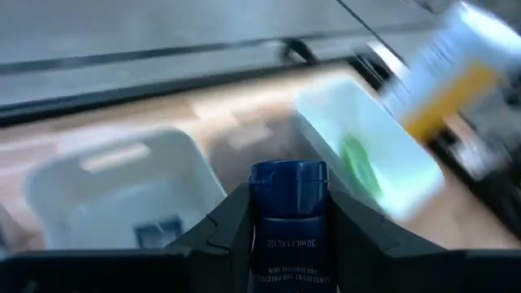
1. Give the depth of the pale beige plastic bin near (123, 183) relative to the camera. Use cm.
28.9 cm.
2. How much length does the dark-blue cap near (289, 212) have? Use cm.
It's 2.5 cm long.
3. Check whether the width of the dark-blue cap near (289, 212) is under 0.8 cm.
No.
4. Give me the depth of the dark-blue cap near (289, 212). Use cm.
That's 8.2 cm.
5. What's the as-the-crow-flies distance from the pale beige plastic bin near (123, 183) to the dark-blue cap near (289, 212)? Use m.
It's about 0.263 m.
